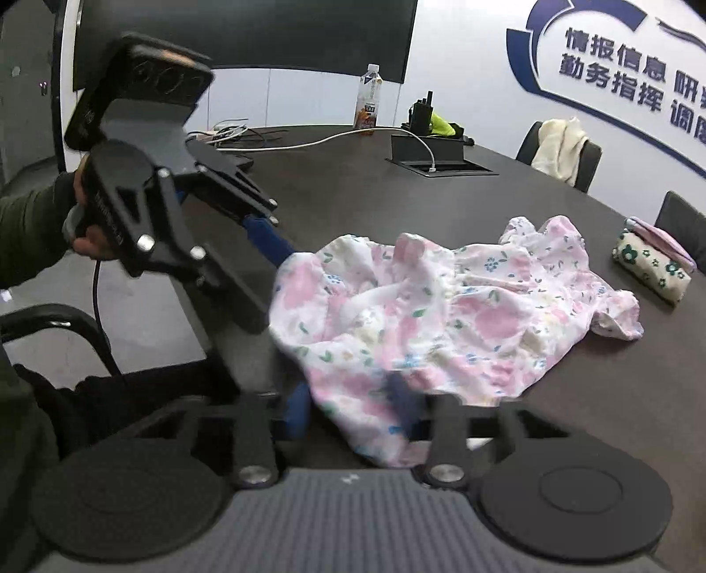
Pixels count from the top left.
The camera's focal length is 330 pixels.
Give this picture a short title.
Grippers handling floral fabric
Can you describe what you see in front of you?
A floral cloth item lies crumpled on a dark table in a meeting room, with a hand-held gripper reaching toward it from the left and another gripper's jaws in the foreground.
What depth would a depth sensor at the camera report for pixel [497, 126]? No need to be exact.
I'd estimate 2153mm.
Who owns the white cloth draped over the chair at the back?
I can't tell from the photo who owns it.
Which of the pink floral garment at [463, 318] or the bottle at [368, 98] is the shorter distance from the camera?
It's the pink floral garment.
